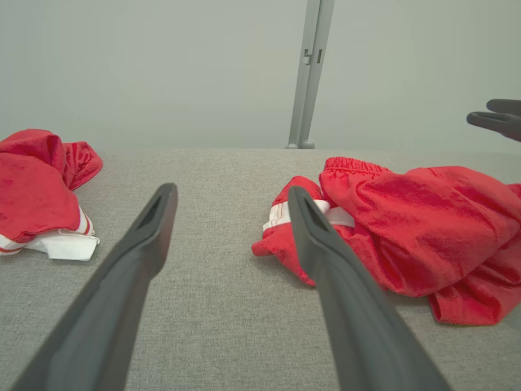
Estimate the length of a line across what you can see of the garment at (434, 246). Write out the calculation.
Actual span ≈ 11.3 cm
Edge pixels: (430, 304), (441, 167)
Apparent span = √((441 - 430)² + (304 - 167)²) = 137 px
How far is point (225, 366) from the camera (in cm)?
18.2
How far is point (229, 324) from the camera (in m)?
0.205
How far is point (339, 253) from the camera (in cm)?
7.1
